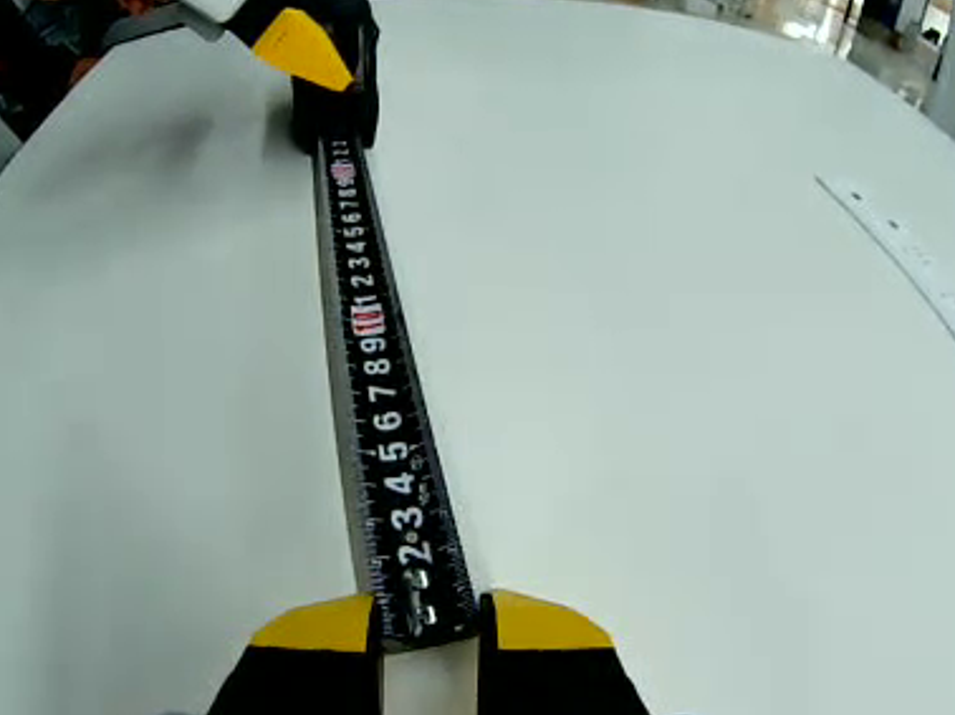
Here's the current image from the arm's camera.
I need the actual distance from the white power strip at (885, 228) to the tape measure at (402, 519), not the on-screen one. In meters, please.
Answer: Just about 0.361m.
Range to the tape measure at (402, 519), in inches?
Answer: It's 5.0in away.
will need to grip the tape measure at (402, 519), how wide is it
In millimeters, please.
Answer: Around 26mm, I'd say.
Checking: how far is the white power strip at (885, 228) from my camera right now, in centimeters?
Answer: Somewhere near 26.1cm.
